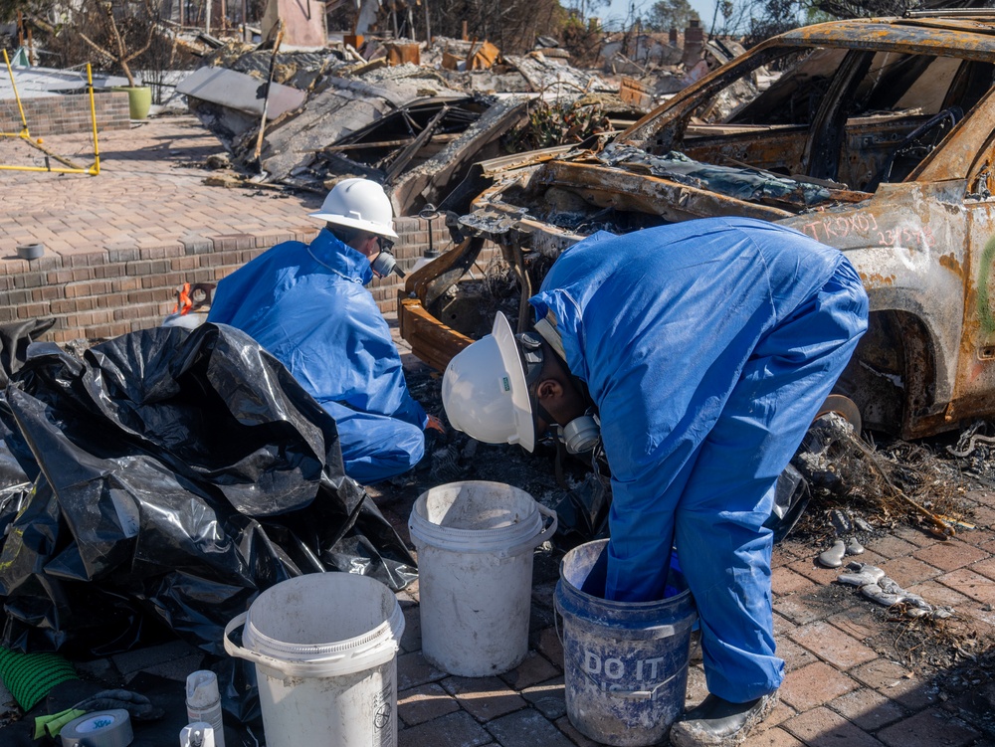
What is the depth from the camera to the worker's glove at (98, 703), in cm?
280.5
